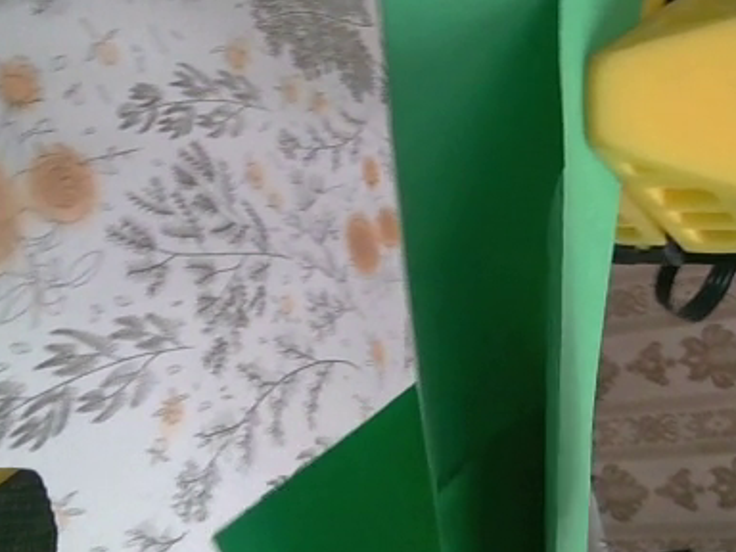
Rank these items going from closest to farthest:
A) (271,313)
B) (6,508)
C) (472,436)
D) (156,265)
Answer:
1. (6,508)
2. (472,436)
3. (156,265)
4. (271,313)

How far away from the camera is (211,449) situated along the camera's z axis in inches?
12.66

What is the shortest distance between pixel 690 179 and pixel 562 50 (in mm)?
33

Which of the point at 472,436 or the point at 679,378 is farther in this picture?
the point at 679,378

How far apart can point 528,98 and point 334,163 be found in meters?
0.34

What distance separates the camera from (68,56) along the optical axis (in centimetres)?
28.5

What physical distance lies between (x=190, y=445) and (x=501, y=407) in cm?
22.0

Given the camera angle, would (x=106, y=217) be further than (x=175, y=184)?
No

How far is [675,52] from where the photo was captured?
4.62 inches

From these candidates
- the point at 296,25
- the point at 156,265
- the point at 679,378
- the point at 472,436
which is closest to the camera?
the point at 472,436

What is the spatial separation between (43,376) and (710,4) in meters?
0.23

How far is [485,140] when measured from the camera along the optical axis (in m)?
0.11

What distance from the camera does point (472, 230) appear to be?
0.11 meters

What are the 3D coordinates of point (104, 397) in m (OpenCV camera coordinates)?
(-0.095, 0.044, 0.277)

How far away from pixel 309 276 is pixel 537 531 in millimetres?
294

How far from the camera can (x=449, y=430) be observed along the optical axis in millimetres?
116

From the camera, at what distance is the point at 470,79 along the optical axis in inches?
4.36

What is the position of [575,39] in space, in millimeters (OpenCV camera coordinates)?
(33, -37, 114)

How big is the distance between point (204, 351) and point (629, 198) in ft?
0.75

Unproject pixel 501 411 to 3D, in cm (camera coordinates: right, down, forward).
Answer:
(2.1, 2.1, 11.9)

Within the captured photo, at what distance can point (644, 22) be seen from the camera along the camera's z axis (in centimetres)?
13.2

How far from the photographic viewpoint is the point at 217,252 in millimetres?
345

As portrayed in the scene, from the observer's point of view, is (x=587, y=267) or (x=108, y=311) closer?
(x=587, y=267)
